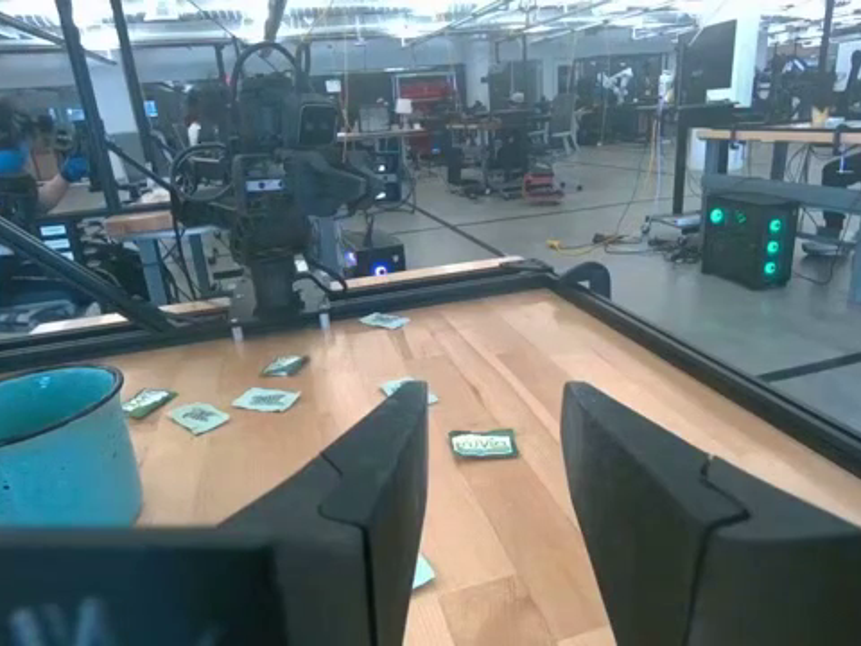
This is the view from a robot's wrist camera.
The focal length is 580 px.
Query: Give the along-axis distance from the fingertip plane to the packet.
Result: 28.0 centimeters
